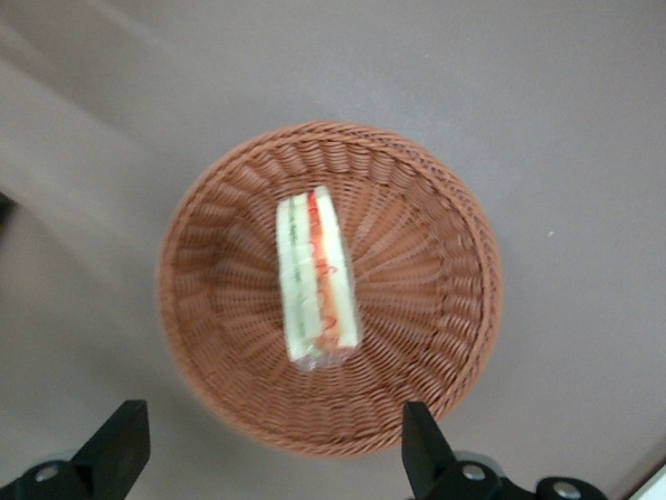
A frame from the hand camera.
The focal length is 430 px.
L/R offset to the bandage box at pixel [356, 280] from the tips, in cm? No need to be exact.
Not visible.
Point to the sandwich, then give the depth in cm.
[314, 283], 32 cm
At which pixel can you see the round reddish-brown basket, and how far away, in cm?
[420, 208], 39 cm
